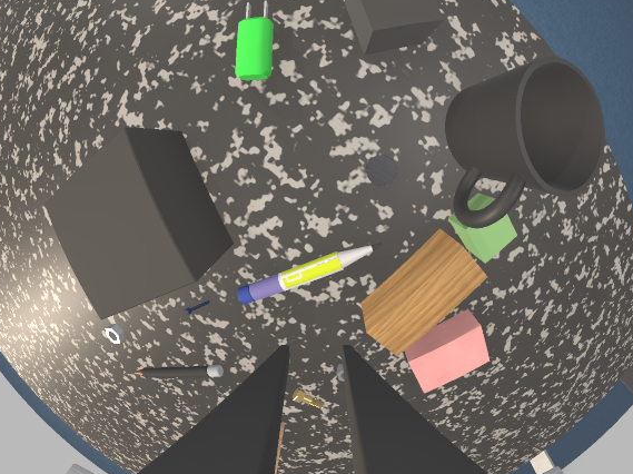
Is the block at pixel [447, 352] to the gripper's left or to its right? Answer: Right.
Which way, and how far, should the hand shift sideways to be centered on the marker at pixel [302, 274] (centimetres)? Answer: Left 1.1cm.
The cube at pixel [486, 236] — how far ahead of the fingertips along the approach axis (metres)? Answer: 0.068m.
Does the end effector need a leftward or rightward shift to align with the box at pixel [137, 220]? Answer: Left.
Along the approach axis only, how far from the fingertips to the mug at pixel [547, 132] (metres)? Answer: 0.054m.
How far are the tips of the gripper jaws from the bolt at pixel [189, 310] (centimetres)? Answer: 16.4cm.
